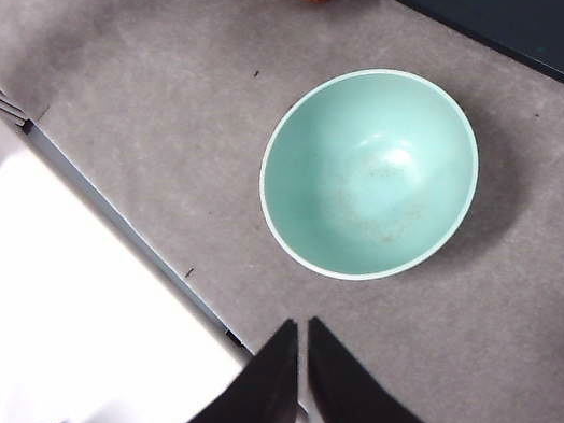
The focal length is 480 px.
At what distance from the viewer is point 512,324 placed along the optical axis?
263 mm

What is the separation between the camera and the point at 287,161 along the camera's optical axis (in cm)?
30.3

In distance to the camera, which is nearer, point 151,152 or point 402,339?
point 402,339

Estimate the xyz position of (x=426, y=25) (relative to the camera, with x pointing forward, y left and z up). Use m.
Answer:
(0.328, -0.098, 0.126)

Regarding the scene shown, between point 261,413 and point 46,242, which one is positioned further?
point 46,242

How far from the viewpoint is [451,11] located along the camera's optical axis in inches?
12.53

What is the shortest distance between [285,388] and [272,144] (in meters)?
0.21

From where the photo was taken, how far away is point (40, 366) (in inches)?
14.73

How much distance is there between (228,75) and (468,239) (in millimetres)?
218

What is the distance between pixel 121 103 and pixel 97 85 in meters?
0.04

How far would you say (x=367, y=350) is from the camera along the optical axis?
11.39 inches

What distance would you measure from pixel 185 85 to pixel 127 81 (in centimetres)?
6.0

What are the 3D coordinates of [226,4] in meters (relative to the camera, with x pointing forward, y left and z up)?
(0.400, 0.045, 0.168)

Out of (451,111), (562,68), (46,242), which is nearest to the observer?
(451,111)

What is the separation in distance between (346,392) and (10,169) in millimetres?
440

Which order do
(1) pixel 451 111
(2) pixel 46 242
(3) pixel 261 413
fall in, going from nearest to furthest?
(3) pixel 261 413 < (1) pixel 451 111 < (2) pixel 46 242

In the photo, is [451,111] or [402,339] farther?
[402,339]

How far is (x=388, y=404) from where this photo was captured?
0.263 feet

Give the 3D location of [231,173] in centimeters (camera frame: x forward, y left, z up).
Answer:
(35.7, 3.7, 2.8)

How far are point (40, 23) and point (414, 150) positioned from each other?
392mm

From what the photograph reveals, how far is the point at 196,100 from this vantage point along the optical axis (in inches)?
15.22

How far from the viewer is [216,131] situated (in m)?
0.37

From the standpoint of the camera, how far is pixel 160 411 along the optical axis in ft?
1.07
